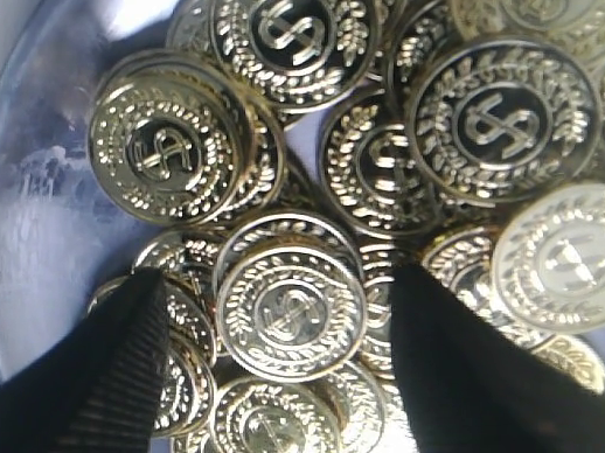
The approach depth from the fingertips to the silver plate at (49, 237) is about 2.3 cm.
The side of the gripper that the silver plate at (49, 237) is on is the left.
